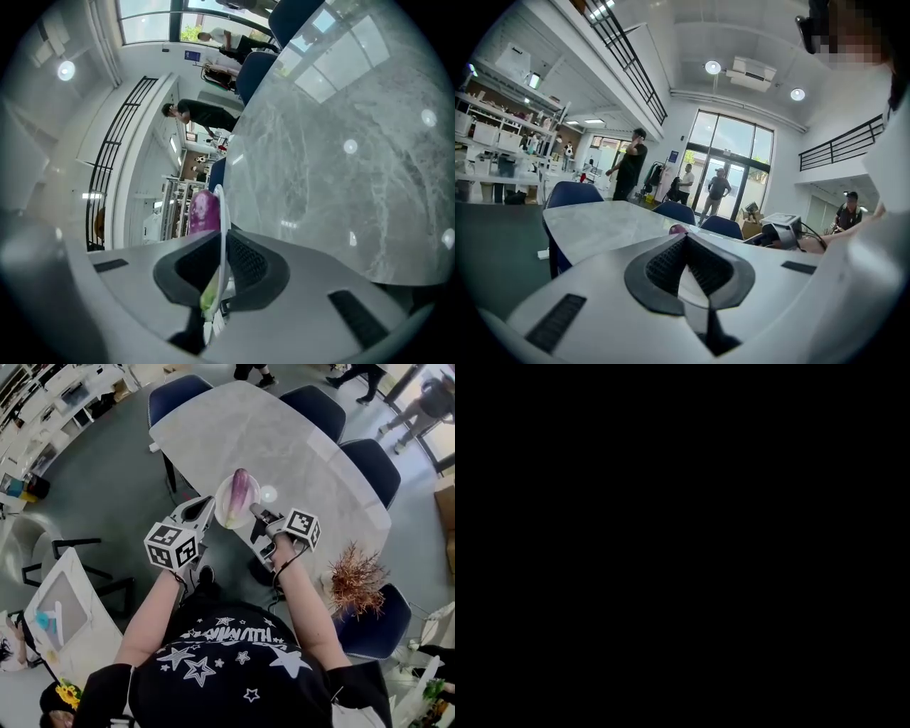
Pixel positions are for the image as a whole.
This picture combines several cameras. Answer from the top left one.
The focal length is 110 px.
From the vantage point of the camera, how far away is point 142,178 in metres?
2.84

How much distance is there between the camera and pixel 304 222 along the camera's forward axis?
6.19 inches

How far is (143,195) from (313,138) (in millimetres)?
3676

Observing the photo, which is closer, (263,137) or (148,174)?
(263,137)

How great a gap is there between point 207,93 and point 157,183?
3908 millimetres

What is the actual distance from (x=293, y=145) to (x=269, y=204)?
157 millimetres

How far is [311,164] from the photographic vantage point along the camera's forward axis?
167mm

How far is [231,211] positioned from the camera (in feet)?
1.70

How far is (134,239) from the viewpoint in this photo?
253.3cm

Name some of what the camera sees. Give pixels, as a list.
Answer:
- eggplant [202,212]

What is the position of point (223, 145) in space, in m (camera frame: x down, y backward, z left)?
(-1.764, -5.413, 0.136)

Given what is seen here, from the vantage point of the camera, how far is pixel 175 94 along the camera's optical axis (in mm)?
3224

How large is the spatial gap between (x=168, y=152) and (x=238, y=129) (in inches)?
177.06

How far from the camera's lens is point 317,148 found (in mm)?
156

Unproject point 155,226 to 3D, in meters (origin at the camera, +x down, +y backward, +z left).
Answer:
(1.027, -1.915, 1.498)

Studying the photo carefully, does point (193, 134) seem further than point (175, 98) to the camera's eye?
Yes

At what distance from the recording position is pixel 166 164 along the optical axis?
4.61 m

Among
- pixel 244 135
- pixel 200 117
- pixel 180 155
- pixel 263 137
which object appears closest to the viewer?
pixel 263 137
